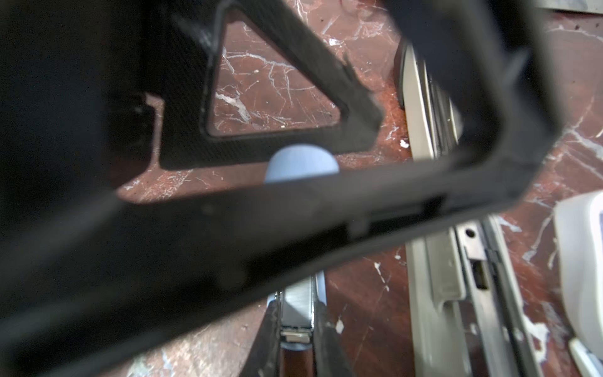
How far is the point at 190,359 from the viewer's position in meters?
0.099

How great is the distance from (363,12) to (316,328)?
10.73 inches

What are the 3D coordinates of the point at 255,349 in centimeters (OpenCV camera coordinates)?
(-1.2, 4.6, 6.6)

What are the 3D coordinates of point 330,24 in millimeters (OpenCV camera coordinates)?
(37, -158, 217)

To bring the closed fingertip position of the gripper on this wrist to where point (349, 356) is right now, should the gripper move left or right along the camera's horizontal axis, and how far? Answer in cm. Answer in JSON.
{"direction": "right", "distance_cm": 2.6}

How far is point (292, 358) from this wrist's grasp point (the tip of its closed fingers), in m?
0.022

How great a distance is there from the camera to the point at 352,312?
0.104 metres

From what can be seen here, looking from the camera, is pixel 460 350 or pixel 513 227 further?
pixel 513 227

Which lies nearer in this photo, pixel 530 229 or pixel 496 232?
pixel 496 232

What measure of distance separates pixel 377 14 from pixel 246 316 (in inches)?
10.92

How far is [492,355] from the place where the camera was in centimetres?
7.2

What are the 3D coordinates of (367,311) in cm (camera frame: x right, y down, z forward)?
(3.6, 5.6, 10.4)

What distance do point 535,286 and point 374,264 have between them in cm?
7.6

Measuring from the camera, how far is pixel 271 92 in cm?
17.8

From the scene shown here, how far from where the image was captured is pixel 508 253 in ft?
0.365

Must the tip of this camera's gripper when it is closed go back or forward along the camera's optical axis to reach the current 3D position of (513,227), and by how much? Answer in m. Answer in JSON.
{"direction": "forward", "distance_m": 0.022}

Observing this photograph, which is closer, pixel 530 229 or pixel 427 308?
pixel 427 308

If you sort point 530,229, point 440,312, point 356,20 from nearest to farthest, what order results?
1. point 440,312
2. point 530,229
3. point 356,20

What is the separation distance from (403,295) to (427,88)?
115 mm

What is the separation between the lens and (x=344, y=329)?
0.333 ft

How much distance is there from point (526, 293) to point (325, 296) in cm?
9.8

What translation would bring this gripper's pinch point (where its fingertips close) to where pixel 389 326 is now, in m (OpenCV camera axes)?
(0.047, 0.010, 0.006)

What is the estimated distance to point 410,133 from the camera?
136 millimetres

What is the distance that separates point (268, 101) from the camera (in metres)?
0.173

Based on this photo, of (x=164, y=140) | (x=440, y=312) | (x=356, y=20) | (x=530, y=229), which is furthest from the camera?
(x=356, y=20)

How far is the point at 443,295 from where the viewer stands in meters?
0.089

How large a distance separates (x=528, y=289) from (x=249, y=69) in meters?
0.232
